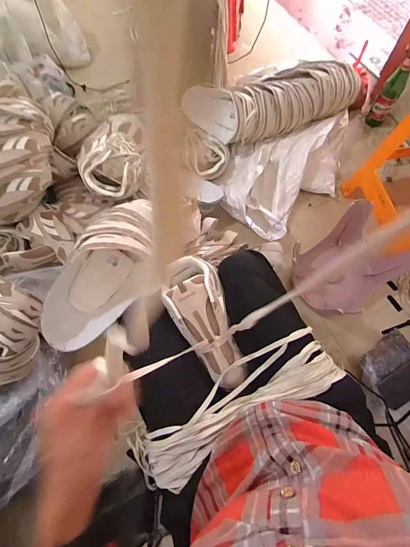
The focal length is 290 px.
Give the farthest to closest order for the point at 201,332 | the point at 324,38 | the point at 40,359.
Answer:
the point at 324,38 > the point at 40,359 > the point at 201,332

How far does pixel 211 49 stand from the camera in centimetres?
101.8

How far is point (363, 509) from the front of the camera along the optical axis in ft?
0.685

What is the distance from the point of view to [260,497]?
25.1 cm

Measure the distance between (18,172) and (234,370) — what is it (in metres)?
0.697

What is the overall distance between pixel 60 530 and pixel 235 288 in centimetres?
50.4

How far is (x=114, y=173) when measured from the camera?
2.563 ft

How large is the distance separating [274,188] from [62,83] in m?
1.055

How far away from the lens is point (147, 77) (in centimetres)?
119.8

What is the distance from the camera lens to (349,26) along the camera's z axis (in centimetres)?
148.3

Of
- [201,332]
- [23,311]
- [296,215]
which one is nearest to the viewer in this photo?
[201,332]

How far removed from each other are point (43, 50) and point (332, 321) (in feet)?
5.429

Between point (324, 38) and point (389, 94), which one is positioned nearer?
point (389, 94)

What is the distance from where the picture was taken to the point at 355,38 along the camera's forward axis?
4.674ft

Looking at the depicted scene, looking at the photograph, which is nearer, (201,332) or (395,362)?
(201,332)

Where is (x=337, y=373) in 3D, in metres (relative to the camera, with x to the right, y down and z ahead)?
(0.222, 0.168, 0.481)

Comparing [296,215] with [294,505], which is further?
[296,215]

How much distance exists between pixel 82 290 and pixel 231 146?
2.653 feet

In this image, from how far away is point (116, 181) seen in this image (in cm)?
79.0

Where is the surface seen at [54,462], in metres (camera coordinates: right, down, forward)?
(-0.117, 0.147, 0.228)

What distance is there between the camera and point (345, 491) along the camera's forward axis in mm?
228

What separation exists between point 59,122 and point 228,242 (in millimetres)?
638

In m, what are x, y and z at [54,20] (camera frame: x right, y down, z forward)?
(-0.702, -1.180, 1.305)
